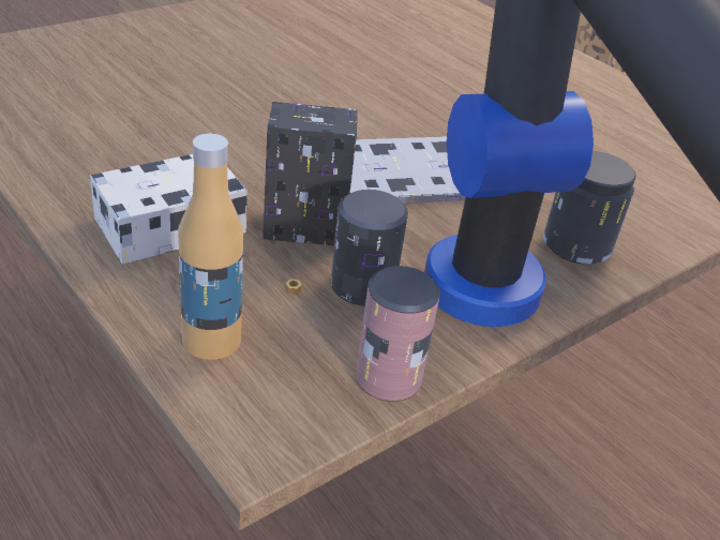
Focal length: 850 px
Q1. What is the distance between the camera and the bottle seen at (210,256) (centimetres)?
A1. It's 76.4 centimetres away.

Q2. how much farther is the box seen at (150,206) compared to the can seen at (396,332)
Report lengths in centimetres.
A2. It's 17.0 centimetres deeper.

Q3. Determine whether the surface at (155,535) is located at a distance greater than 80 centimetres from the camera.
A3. yes

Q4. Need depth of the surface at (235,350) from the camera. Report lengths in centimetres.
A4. Around 85.6 centimetres.

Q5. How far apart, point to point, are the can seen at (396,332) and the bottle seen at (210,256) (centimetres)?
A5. Just about 18.2 centimetres.

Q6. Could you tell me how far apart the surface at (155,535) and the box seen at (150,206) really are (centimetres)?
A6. Estimated: 76.2 centimetres.

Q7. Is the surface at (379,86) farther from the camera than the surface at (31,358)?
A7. no

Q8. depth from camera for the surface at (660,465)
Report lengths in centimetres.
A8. About 171.5 centimetres from the camera.

